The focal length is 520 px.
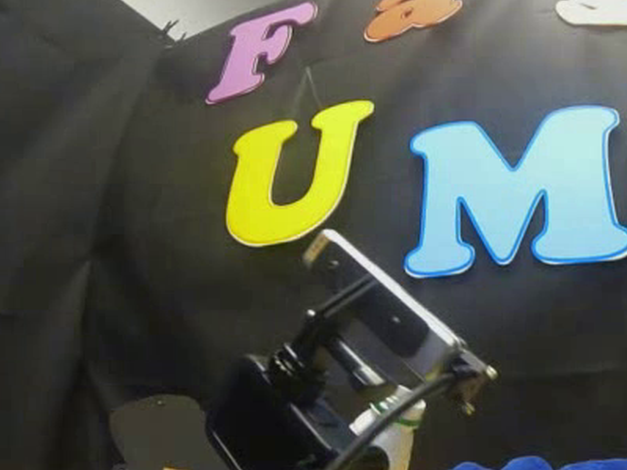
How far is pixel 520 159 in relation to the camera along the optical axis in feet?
2.50

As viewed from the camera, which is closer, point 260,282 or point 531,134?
point 531,134

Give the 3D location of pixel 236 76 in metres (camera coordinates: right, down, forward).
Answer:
(-0.247, -0.471, 1.265)

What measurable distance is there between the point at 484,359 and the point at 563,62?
0.63 m

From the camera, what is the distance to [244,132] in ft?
3.63

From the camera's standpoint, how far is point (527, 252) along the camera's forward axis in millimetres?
691

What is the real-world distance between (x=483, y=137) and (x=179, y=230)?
64.6 centimetres

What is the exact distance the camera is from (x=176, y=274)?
3.368ft

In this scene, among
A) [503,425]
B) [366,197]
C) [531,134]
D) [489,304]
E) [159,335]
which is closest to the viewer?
[503,425]

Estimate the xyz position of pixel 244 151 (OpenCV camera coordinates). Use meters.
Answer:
(-0.162, -0.203, 1.068)

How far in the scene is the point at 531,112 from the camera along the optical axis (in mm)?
792

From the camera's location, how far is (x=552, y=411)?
0.59 meters

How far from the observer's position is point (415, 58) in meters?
0.99

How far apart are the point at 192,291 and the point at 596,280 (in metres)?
0.74

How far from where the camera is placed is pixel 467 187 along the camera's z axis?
2.585ft

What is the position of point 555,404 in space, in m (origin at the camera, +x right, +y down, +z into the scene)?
(0.331, 0.268, 0.595)

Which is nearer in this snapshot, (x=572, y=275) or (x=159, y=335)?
(x=572, y=275)

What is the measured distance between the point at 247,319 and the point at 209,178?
1.260ft

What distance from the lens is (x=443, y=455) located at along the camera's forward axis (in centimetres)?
66.8

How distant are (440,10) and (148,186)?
2.641 feet

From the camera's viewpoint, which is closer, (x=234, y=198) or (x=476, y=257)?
(x=476, y=257)

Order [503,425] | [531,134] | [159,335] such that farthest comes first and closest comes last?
1. [159,335]
2. [531,134]
3. [503,425]

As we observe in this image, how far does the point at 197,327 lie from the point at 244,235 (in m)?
0.21
